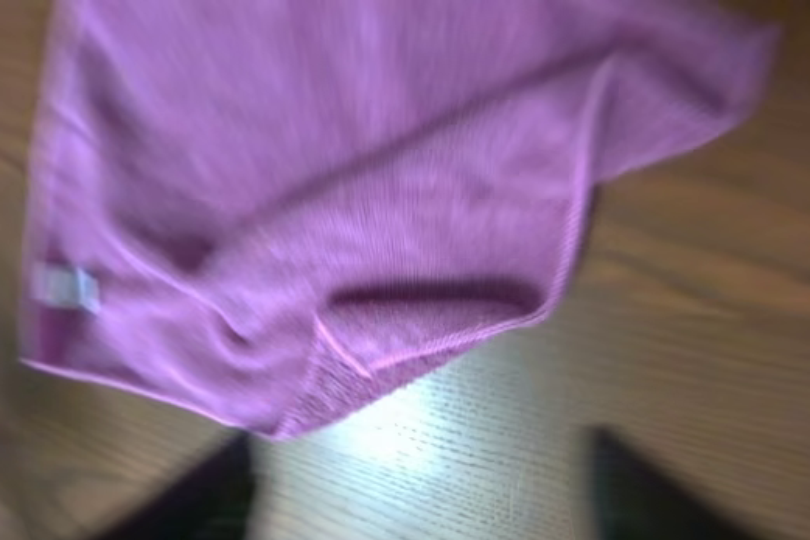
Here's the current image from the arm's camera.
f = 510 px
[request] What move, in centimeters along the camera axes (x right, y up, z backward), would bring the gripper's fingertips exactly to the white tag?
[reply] [-20.3, 2.9, -19.6]
